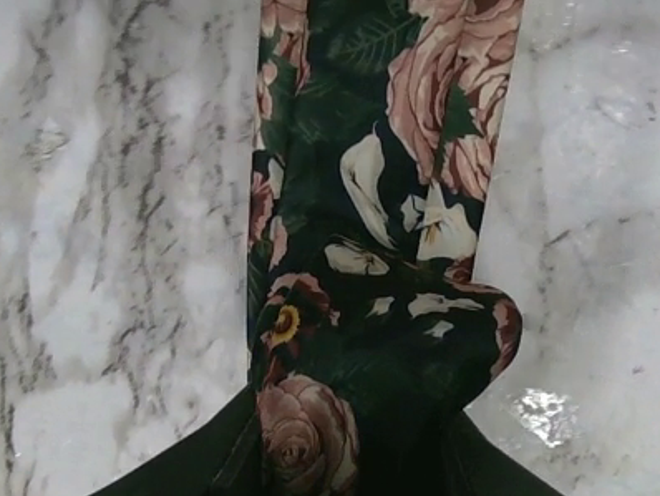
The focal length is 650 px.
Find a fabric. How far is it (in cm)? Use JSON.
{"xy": [392, 15], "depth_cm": 13.0}
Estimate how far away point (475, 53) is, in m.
0.134
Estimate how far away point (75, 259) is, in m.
0.148
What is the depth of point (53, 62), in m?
0.141
